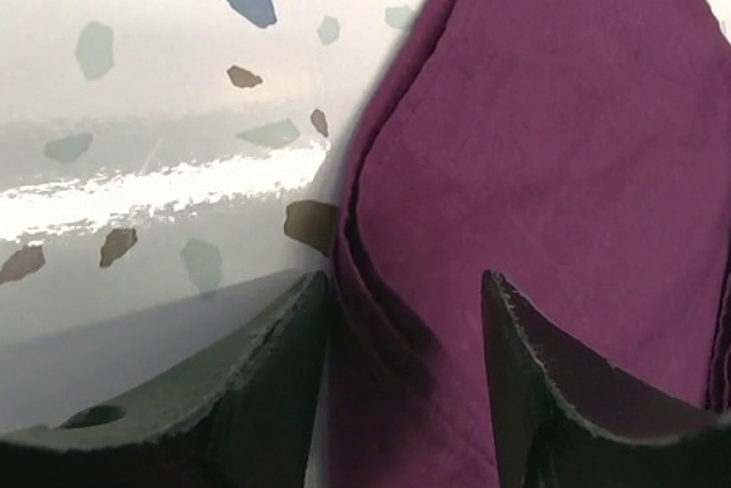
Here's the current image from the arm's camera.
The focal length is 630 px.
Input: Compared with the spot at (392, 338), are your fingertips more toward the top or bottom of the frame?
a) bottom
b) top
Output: b
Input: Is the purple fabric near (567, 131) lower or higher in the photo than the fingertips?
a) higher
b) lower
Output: a
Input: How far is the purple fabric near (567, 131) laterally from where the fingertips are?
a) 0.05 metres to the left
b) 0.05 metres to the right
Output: b
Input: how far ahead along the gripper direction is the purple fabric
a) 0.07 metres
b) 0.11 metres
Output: a
